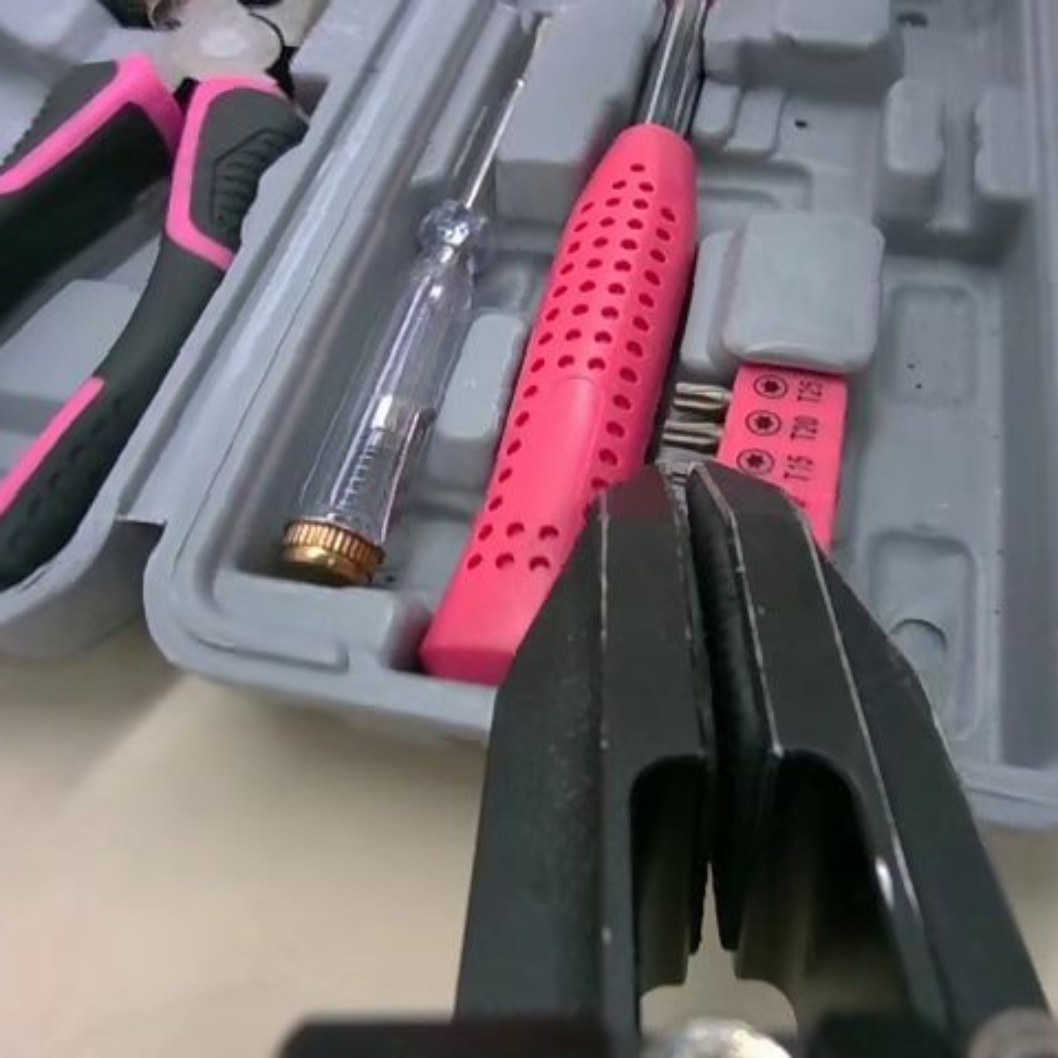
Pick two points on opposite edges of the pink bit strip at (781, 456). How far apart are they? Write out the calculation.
Actual size: about 1.6 cm
Edges: (717, 450), (840, 462)
Apparent size = sqrt((840 - 717)^2 + (462 - 450)^2) = 124 px
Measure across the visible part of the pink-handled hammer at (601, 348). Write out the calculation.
Actual size: about 2.1 cm
Edges: (534, 325), (665, 370)
Apparent size = sqrt((665 - 534)^2 + (370 - 325)^2) = 139 px
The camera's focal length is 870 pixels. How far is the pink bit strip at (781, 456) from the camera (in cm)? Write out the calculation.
Distance from the camera = focal length * actual size / apparent size = 870 * 1.6 / 124 = 11.2 cm
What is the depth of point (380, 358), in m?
0.136
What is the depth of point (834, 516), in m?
0.113
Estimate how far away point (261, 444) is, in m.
0.121
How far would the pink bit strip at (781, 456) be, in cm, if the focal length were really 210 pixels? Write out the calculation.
Distance from the camera = focal length * actual size / apparent size = 210 * 1.6 / 124 = 2.7 cm
